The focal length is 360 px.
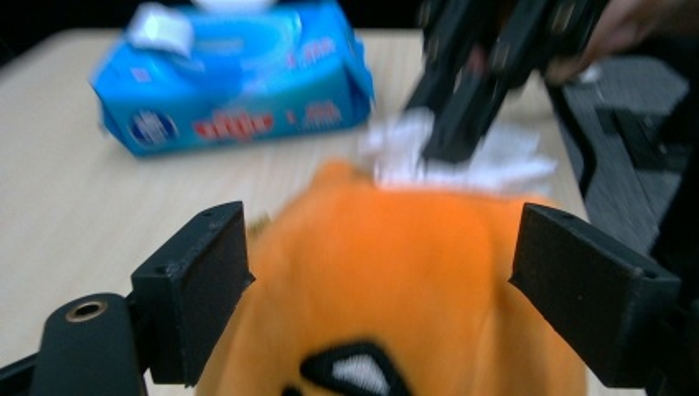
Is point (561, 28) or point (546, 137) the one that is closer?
point (561, 28)

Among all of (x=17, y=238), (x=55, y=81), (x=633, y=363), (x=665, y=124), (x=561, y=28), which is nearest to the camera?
(x=633, y=363)

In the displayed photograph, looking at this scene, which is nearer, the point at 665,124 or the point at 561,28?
the point at 561,28

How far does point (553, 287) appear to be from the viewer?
0.077 m

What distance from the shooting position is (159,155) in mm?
299

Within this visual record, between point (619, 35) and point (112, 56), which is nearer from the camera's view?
point (619, 35)

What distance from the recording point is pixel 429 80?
0.495ft

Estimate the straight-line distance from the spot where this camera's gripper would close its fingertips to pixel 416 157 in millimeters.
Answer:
35

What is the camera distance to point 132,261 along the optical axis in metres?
0.231

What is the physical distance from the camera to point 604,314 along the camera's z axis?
6.4 cm

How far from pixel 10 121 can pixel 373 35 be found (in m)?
0.385

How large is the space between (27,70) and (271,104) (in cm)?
37.4

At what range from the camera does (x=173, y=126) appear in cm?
27.1

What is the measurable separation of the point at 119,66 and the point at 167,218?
4.81 inches

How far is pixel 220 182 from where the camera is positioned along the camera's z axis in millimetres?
273

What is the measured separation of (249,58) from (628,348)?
284mm

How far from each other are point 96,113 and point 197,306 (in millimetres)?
376

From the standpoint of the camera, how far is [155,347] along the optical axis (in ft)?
0.204

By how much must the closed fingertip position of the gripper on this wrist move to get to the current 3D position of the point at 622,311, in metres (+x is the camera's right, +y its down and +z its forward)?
(0.037, 0.012, -0.053)

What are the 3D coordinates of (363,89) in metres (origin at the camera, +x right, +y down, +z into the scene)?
(0.011, -0.084, 0.278)

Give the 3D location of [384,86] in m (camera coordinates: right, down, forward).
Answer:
(0.033, -0.106, 0.339)

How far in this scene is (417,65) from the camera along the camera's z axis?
0.361m

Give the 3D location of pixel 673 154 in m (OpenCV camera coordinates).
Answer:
(1.031, -0.140, 1.131)

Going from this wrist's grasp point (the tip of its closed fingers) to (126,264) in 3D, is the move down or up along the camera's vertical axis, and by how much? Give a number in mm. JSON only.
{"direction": "down", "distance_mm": 35}

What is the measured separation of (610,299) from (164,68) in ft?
1.001

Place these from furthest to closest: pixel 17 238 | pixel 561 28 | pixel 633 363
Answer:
pixel 17 238
pixel 561 28
pixel 633 363

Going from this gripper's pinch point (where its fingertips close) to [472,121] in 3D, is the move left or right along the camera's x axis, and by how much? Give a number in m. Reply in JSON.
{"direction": "right", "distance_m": 0.036}
